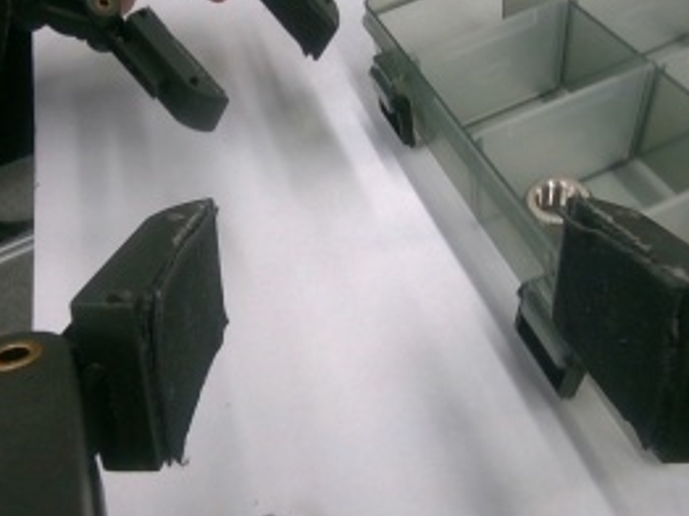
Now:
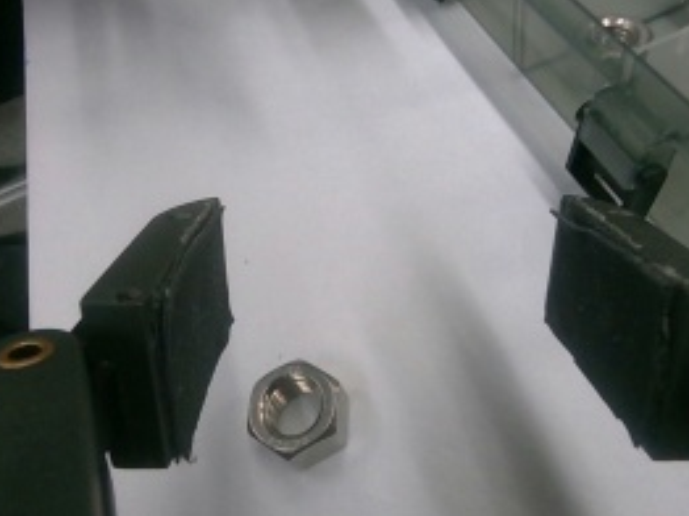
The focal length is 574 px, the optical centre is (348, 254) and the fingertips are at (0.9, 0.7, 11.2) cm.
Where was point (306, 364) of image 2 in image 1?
out of view
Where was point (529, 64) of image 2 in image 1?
[486, 216]
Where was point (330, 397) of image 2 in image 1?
out of view
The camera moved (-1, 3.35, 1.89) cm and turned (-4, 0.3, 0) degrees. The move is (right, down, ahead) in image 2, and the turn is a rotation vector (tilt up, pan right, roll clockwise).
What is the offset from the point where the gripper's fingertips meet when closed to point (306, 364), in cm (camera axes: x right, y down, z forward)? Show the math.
In image 1: out of view, so can't triangulate
Estimated depth ≈ 13.4 cm
Right of the camera = (x − centre x) × depth ÷ focal length = (306 − 348) × 13.4 ÷ 574 = -1.0 cm
Down from the camera = (y − centre y) × depth ÷ focal length = (364 − 254) × 13.4 ÷ 574 = 2.6 cm
From the fingertips = (right, down, depth) − fingertips = (-1.0, 2.6, 13.4) − (0.9, 0.7, 11.2) = (-1.9, 1.9, 2.2) cm
Would the fingertips close on that exact spot? no
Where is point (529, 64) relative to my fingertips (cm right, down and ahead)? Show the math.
In image 1: (486, 216)
Lens distortion: small
Without the rotation = (486, 216) rotated by (4, -0.3, 0) degrees = (484, 176)
Shift in y = 176 − 64 = 112 px
Pixels from centre = 176 − 254 = -78 px
Depth = (focal length × move down − pixels from centre × move ahead) ÷ shift = (574 × 3.35 − (-78) × 1.89) ÷ 112 = (1922.9 − (-147.42)) ÷ 112 = 2070.32 ÷ 112 = 18.5 cm
Right of the camera = (x − centre x) × depth ÷ focal length = (529 − 348) × 18.5 ÷ 574 = 5.8 cm
Down from the camera = (y − centre y) × depth ÷ focal length = (64 − 254) × 18.5 ÷ 574 = -6.1 cm
From the fingertips = (right, down, depth) − fingertips = (5.8, -6.1, 18.5) − (0.9, 0.7, 11.2) = (4.9, -6.8, 7.3) cm
Would the fingertips close on that exact spot? no
